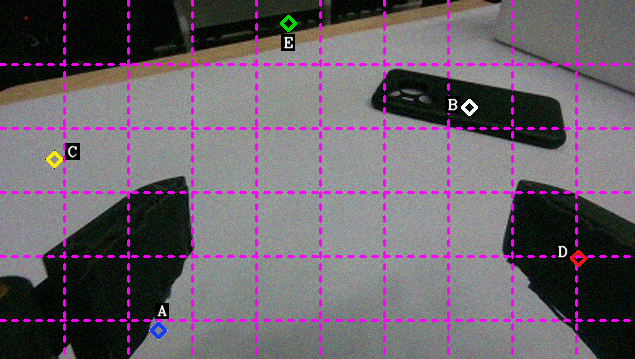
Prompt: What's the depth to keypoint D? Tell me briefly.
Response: Estimated at 2.8 in.

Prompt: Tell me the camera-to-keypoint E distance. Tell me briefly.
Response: I'd say 82.4 in.

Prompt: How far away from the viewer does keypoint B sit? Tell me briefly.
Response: Approximately 11.6 in.

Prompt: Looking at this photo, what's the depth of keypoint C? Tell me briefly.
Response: Close to 10.1 in.

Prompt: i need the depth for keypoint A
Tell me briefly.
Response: Roughly 6.3 in.

